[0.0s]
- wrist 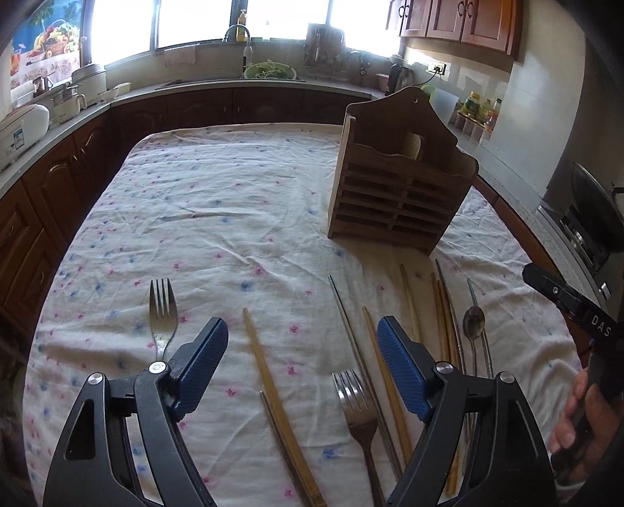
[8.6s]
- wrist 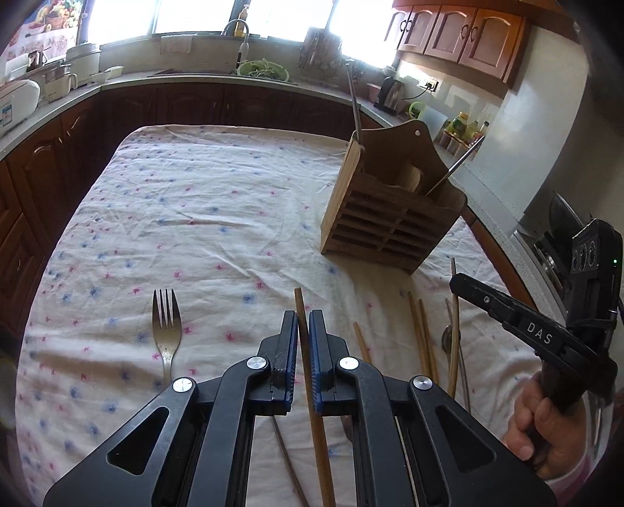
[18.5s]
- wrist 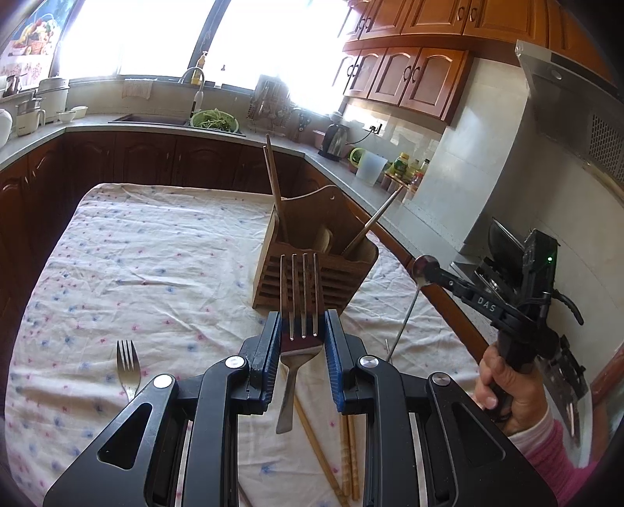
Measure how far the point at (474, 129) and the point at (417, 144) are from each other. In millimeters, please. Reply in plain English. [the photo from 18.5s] Best guess: 533 millimeters.
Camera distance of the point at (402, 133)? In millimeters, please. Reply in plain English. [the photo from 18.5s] Approximately 1326 millimeters.
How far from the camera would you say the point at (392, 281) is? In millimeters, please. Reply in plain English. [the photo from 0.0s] It's about 246 millimeters away.
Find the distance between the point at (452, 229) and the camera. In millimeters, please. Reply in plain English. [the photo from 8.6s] Approximately 455 millimeters.
